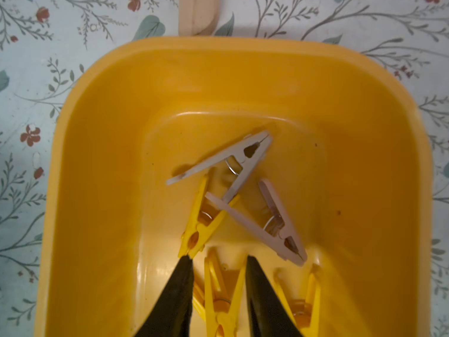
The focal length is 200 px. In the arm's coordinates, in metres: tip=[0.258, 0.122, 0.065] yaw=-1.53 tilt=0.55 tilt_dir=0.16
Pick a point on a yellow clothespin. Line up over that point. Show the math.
Yellow clothespin: at (199, 230)
Spot straight below the gripper: (224, 235)
Error right in the picture ≈ -0.016 m
Error up in the picture ≈ 0.007 m
Picture right, in the arm's axes = (cos(yaw), sin(yaw)) = (cos(-1.53), sin(-1.53)) = (0.041, -0.999)
Picture up, in the arm's axes = (-sin(yaw), cos(yaw)) = (0.999, 0.041)
Move = error right · picture right + error up · picture up = -0.016 · (0.041, -0.999) + 0.007 · (0.999, 0.041) = (0.006, 0.016) m
Goal = tip + move = (0.258, 0.122) + (0.006, 0.016) = (0.264, 0.138) m
Length of the move = √(0.006² + 0.016²) = 0.017 m
Lined up before the move (within 0.02 m)? 0.017 < 0.02, so yes
